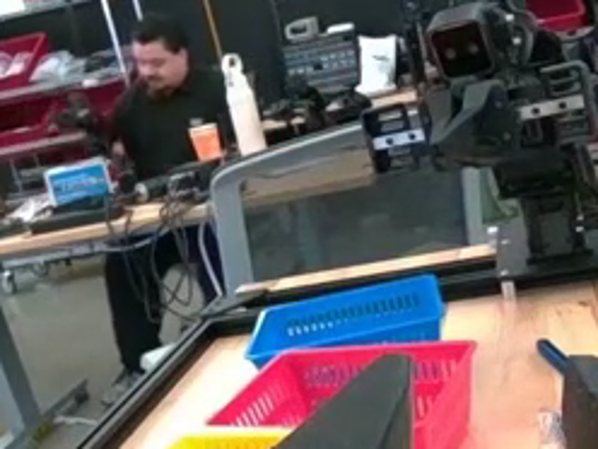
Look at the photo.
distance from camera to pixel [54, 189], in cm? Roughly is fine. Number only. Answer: 252
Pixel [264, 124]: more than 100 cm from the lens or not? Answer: yes
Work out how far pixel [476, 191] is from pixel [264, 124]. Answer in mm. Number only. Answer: 1547
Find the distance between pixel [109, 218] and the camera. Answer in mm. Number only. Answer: 2279
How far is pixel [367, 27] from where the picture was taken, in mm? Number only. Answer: 4653
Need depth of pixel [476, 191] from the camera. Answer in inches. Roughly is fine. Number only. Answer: 49
